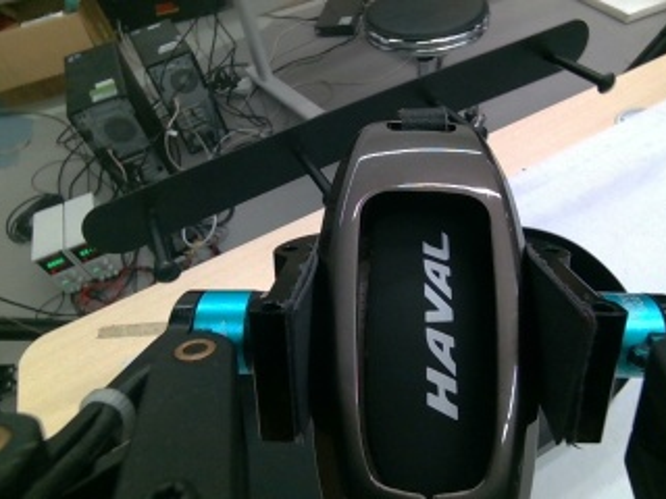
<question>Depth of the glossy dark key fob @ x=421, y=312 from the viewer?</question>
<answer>Roughly 8.9 centimetres.</answer>
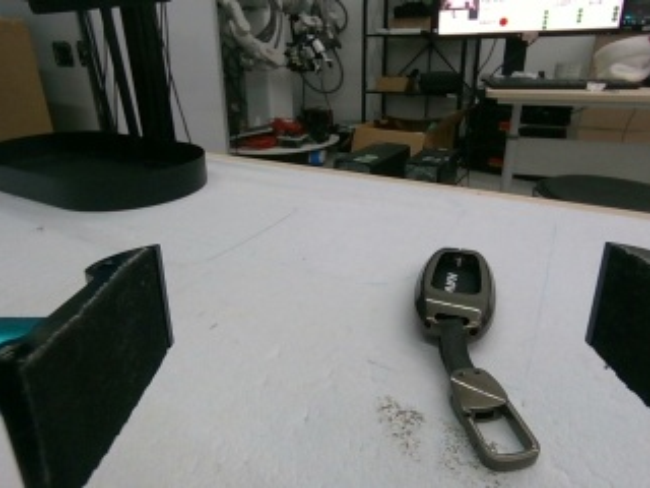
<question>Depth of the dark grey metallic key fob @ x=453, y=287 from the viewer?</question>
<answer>Roughly 22.9 centimetres.</answer>
